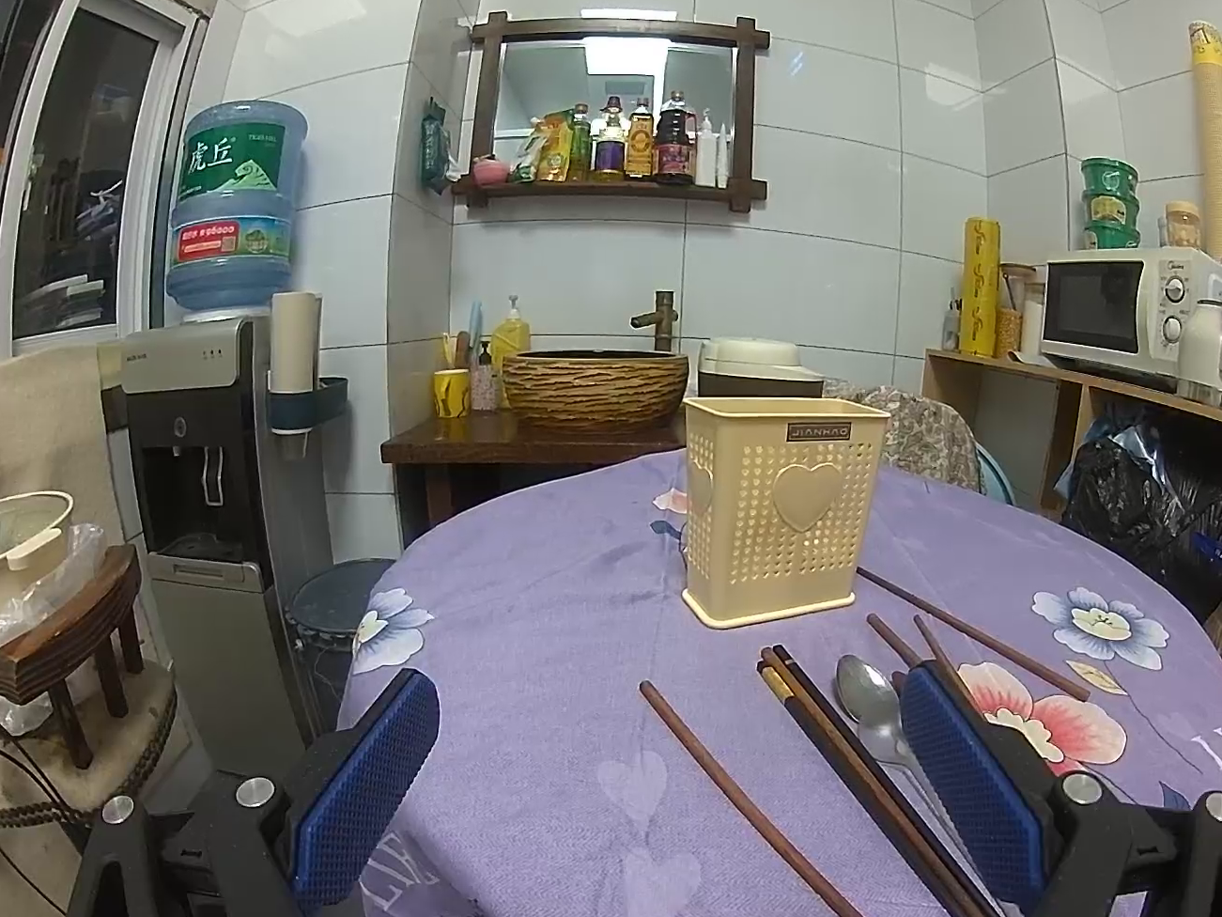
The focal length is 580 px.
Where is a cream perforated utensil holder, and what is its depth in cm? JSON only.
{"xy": [780, 471], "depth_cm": 37.8}
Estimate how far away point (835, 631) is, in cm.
40.4
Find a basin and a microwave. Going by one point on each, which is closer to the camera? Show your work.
Basin: pixel (550, 385), depth ~ 101.3 cm
Microwave: pixel (1119, 309), depth ~ 81.9 cm
Comparison: 81.9 < 101.3
Closer to the camera: microwave
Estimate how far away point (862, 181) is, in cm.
131.1
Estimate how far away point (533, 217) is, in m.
1.286
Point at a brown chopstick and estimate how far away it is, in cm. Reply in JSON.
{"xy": [957, 899], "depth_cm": 17.7}
